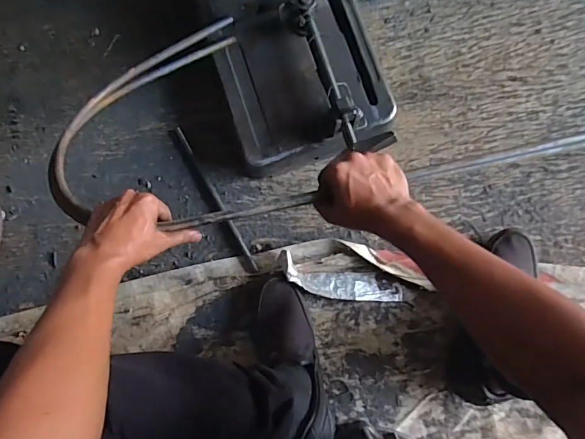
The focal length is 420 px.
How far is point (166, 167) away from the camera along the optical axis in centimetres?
74.9

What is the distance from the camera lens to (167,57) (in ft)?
2.21

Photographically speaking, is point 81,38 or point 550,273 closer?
point 550,273

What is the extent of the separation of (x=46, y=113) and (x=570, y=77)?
0.92 meters

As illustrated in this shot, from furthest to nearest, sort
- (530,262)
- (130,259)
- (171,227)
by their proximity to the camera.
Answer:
(530,262), (171,227), (130,259)

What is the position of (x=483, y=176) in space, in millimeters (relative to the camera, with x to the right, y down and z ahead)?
(315, -68, 738)

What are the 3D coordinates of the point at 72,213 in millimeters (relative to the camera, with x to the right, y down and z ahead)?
(-272, -6, 502)

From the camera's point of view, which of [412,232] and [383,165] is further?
[383,165]

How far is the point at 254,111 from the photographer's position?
0.69m

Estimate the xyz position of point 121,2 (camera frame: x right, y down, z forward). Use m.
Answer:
(-0.325, -0.408, 0.804)

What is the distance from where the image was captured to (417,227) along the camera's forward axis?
43.9 cm

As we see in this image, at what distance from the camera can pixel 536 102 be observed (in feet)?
2.48

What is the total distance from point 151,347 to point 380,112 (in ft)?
1.76

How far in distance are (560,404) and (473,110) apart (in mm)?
546

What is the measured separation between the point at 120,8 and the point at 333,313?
688 mm

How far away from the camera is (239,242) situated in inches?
27.92

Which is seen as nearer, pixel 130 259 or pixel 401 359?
pixel 130 259

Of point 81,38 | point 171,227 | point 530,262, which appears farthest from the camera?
point 81,38

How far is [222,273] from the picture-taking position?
70.4 centimetres

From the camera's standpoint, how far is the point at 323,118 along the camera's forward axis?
0.68 m

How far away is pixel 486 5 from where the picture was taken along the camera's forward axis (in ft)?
2.60

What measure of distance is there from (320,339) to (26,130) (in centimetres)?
65.2

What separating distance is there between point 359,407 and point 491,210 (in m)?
0.39
